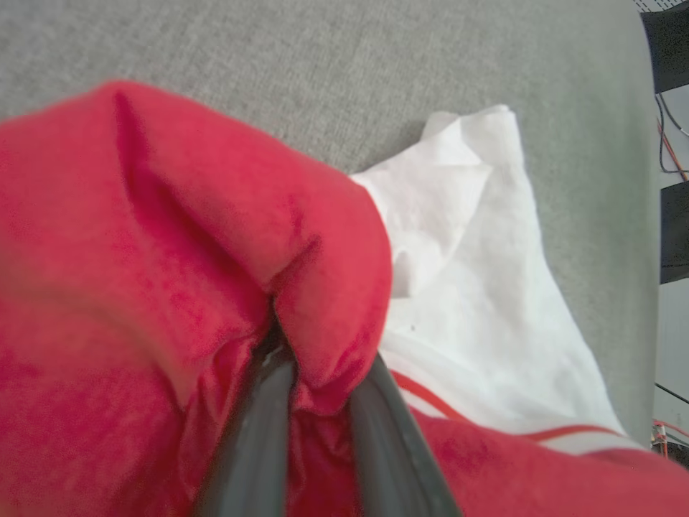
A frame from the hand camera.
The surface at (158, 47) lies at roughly 97 millimetres from the camera.
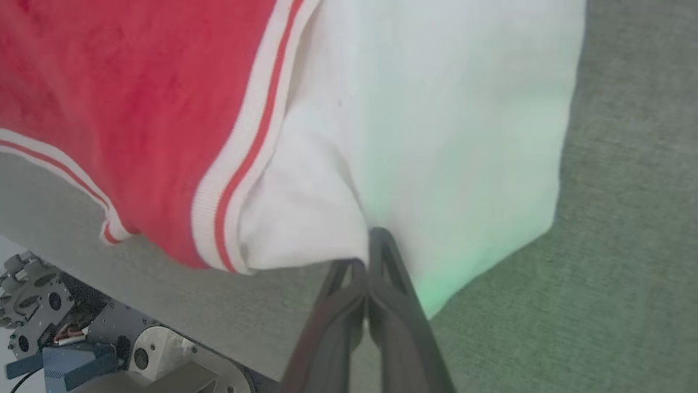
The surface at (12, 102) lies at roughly 175 millimetres from the camera.
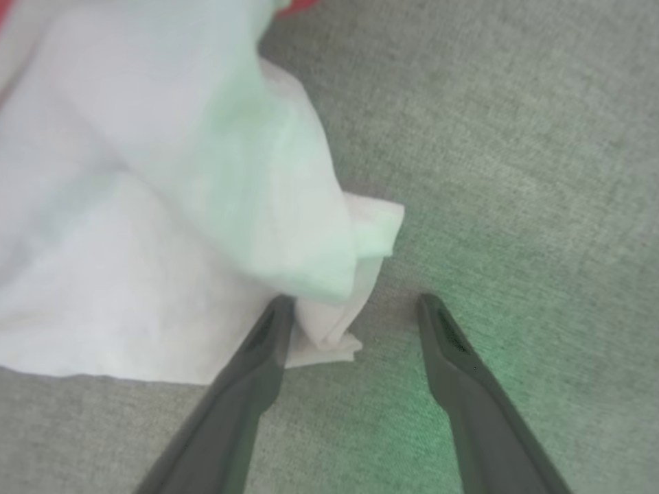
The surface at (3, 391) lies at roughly 105 millimetres from the camera.
